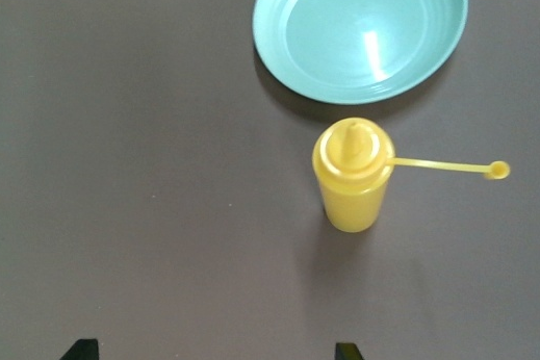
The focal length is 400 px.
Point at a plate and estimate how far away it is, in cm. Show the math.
Position in the image: (354, 28)
Opposite edges: (253, 28), (463, 28)
Apparent size = 463 - 253 = 210 px
True size: about 19.5 cm
Depth = focal length * true size / apparent size = 400 * 19.5 / 210 = 37.1 cm
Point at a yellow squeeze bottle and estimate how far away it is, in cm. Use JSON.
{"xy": [354, 160], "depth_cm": 22.3}
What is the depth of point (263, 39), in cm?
40.8
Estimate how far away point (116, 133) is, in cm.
44.5
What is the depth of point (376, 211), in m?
0.32
